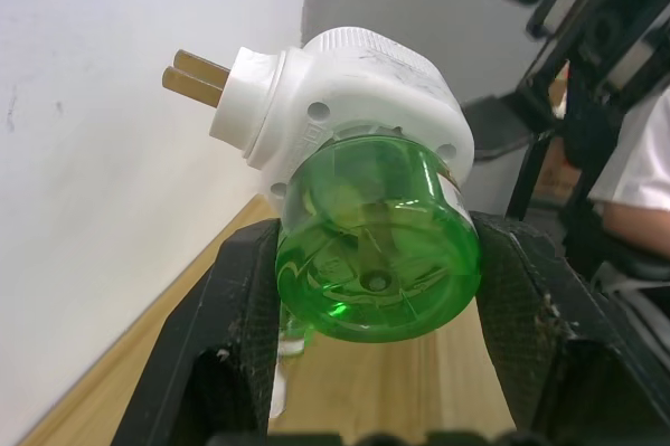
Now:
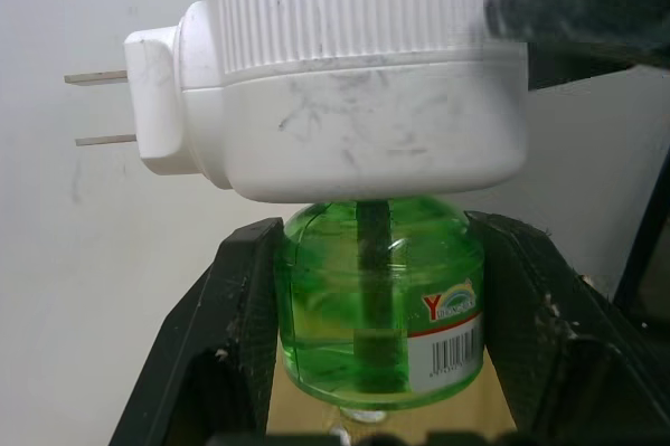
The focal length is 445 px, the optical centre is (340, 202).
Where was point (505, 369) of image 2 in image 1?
on the gripper
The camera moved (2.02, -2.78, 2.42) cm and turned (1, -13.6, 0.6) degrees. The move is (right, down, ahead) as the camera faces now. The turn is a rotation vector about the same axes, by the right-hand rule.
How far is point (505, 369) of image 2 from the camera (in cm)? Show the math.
In image 1: it moves with the camera, so can't triangulate
Depth by eye: about 7.7 cm
